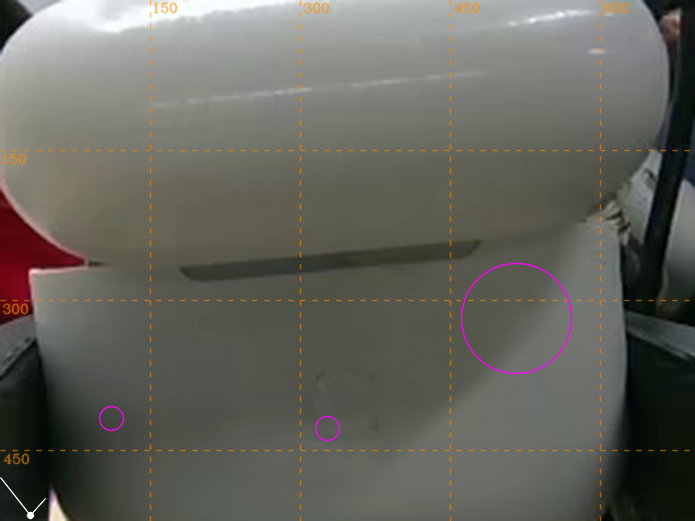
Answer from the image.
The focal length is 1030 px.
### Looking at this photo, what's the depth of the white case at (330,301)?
87mm

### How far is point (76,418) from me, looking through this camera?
88mm

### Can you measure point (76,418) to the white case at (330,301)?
25mm

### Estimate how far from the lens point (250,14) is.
77mm

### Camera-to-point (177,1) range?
78mm

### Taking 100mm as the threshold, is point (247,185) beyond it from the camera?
nope

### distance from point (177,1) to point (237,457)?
38mm

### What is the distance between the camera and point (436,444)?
88mm

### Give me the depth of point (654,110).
82mm

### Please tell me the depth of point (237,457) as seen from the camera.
87mm

